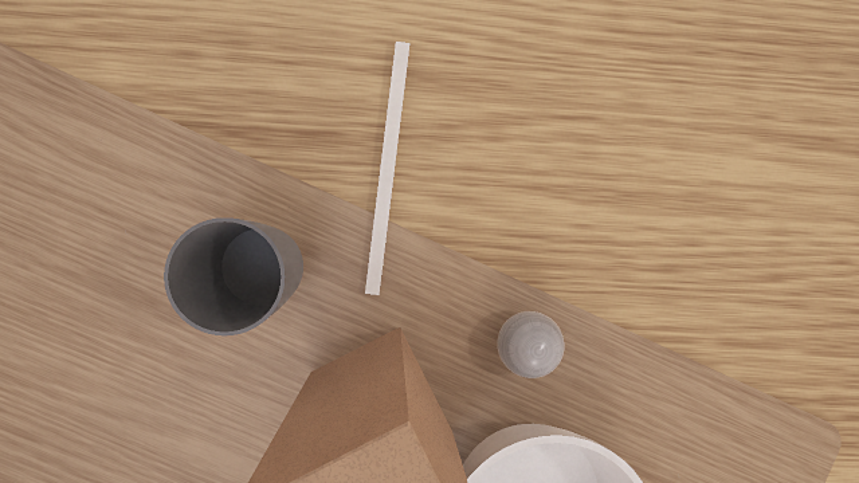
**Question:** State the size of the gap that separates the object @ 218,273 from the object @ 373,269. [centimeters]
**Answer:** 3.9 centimeters

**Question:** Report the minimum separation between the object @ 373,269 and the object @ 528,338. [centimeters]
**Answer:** 7.7 centimeters

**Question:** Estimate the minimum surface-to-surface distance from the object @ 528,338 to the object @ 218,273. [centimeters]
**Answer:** 12.3 centimeters

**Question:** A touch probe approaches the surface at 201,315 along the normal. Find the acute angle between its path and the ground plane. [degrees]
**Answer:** 1 deg

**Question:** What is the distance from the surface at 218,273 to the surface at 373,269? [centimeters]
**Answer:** 9.3 centimeters

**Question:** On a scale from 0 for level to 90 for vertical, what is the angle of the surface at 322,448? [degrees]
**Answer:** 90 deg

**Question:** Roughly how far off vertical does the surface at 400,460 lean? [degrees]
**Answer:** 90 deg

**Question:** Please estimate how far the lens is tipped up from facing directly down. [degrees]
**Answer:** 4 deg

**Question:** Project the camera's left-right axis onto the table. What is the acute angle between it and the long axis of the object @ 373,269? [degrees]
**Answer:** 83 deg

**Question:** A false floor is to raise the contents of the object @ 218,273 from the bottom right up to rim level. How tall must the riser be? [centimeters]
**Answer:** 7.5 centimeters

